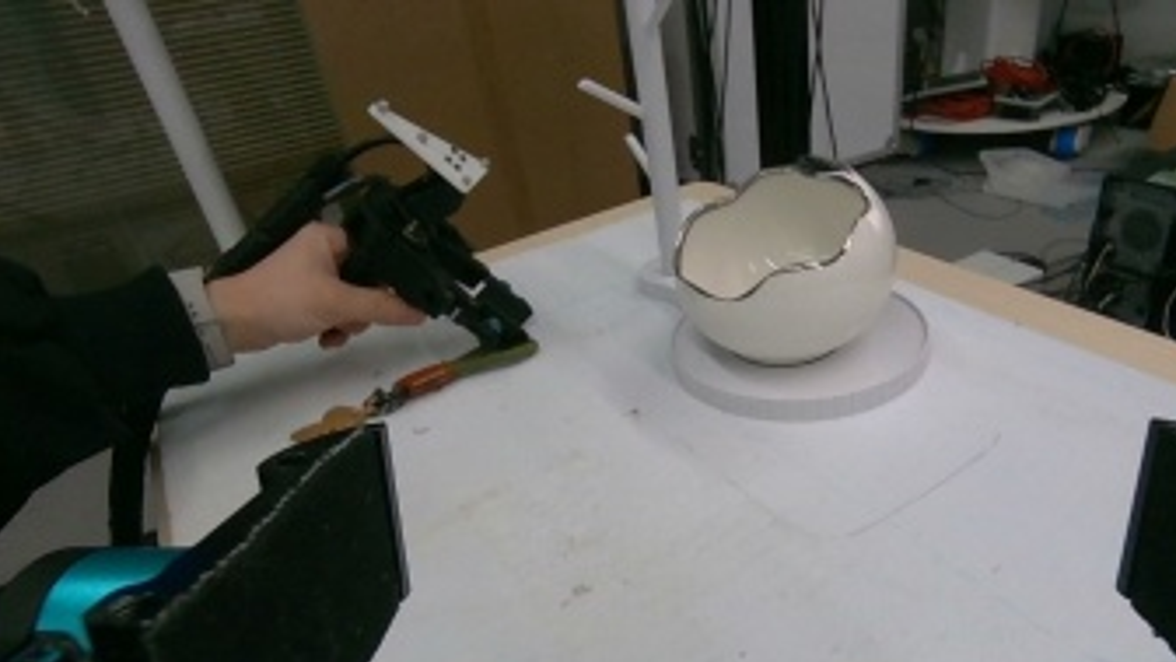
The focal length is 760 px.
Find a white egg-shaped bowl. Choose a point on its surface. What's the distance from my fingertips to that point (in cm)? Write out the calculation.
Where the fingertips would meet: at (738, 464), depth ≈ 11.2 cm
White egg-shaped bowl: at (778, 292), depth ≈ 41.0 cm
Forward = object depth - fingertip depth = 41.0 - 11.2 = 29.8 cm
Right of the fingertips ≈ 4.5 cm
Down from the fingertips ≈ -7.5 cm
Distance = sqrt(forward^2 + right^2 + down^2) = sqrt(29.8^2 + 4.5^2 + (-7.5)^2) = 31.1 cm
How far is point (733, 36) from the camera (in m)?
1.533
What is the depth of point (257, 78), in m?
1.903
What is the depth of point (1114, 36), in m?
2.952
